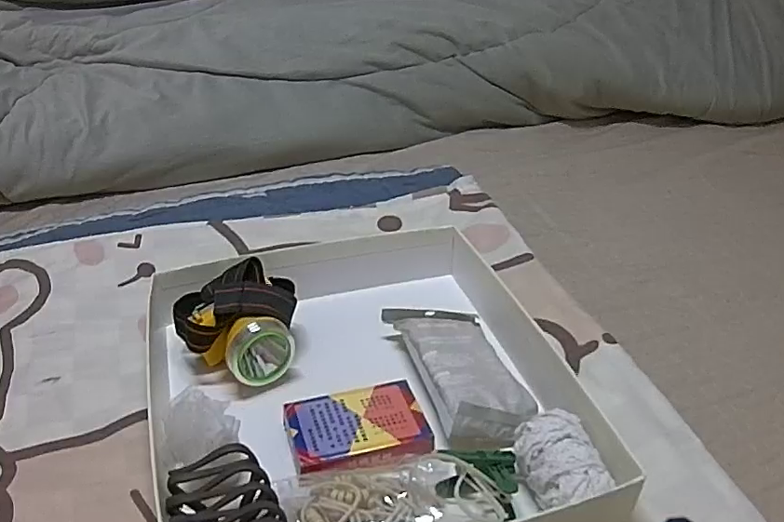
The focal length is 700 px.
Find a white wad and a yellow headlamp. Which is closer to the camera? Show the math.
White wad: pixel (562, 457), depth ≈ 41.0 cm
Yellow headlamp: pixel (245, 331), depth ≈ 48.2 cm
Compare the depths: 41.0 < 48.2
Answer: white wad
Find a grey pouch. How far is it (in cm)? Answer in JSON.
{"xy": [465, 368], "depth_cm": 50.0}
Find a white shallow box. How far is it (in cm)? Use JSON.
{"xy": [585, 402], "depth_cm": 44.8}
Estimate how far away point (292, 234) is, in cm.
67.1
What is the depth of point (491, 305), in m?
0.570
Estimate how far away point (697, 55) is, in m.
0.982
